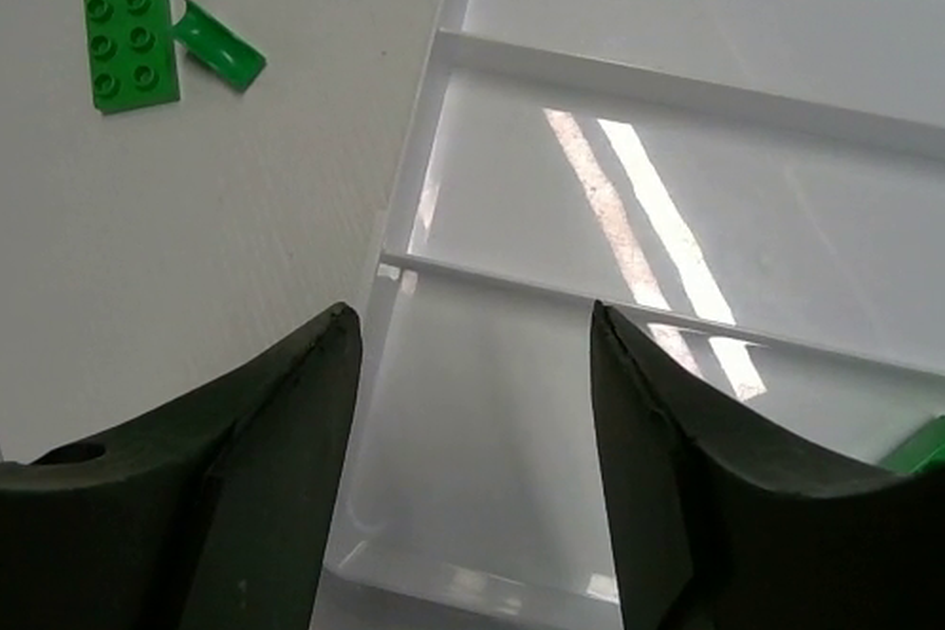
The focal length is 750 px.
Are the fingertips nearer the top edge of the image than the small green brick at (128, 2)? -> no
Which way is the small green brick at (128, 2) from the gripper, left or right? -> left
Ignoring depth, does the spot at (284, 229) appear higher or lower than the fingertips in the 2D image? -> higher
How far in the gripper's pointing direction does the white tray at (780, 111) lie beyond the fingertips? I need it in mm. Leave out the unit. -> 130
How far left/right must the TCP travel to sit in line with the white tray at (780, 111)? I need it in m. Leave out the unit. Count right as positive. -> 0.107
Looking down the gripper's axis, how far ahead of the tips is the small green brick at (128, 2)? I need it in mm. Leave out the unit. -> 177
